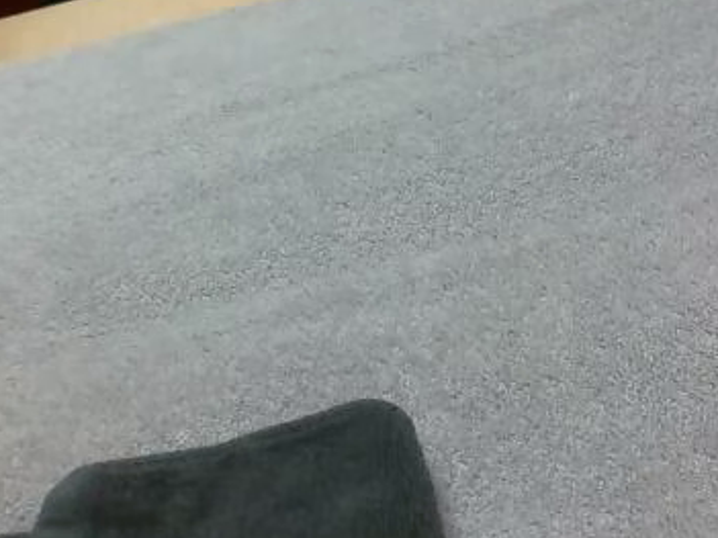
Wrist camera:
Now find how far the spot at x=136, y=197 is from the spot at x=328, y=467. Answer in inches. 8.0 in.
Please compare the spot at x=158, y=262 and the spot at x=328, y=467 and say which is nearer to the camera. The spot at x=328, y=467.
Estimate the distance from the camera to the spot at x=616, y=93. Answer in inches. 20.8 in.
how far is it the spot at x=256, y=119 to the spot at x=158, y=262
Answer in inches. 3.8 in.
